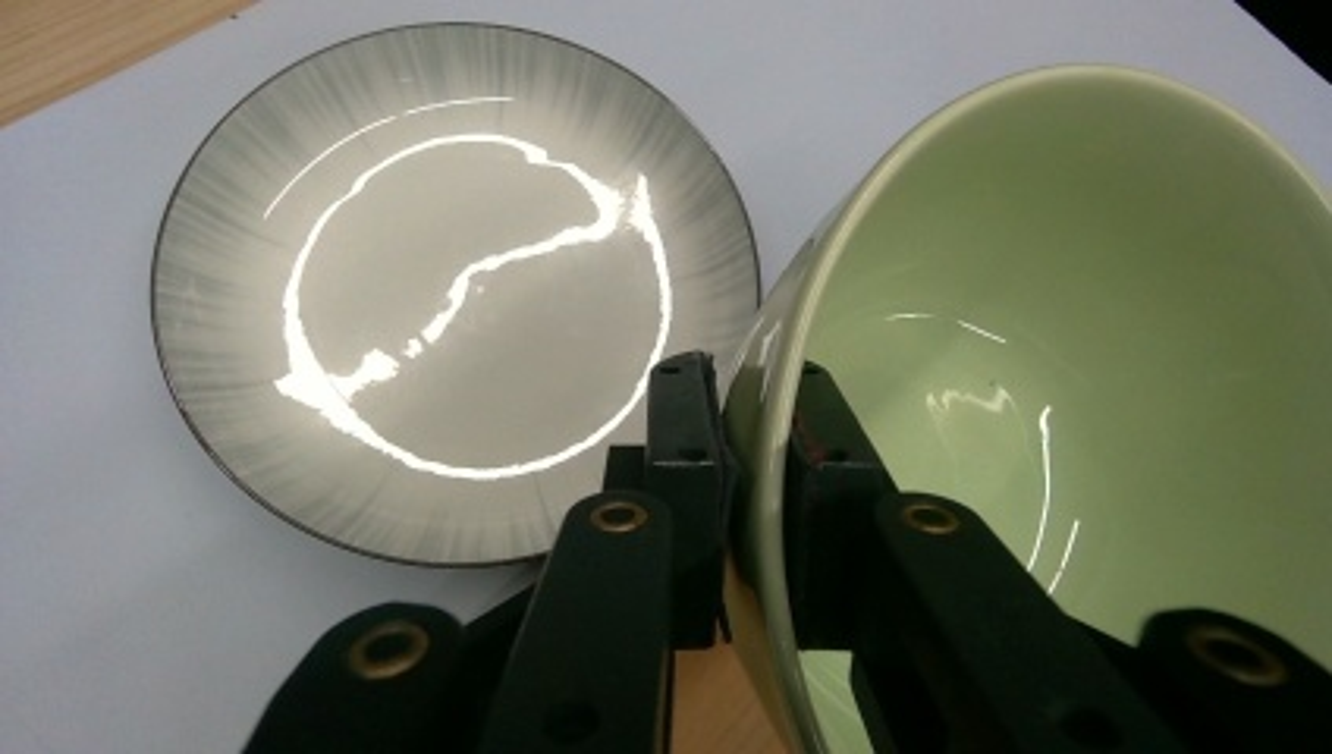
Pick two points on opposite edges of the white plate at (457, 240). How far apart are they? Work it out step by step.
Real size ≈ 18.0 cm
Edge pixels: (241, 486), (631, 76)
Size in the image = √((631 - 241)² + (486 - 76)²) = 566 px
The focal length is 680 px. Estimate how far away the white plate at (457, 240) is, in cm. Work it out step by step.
Distance from the camera = focal length · real size / size in the image = 680 · 18.0 / 566 = 21.6 cm
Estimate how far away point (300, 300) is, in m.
0.22
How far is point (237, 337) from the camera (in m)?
0.21
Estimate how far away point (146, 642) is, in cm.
19.2
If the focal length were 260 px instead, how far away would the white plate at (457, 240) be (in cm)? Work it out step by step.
Distance from the camera = focal length · real size / size in the image = 260 · 18.0 / 566 = 8.3 cm
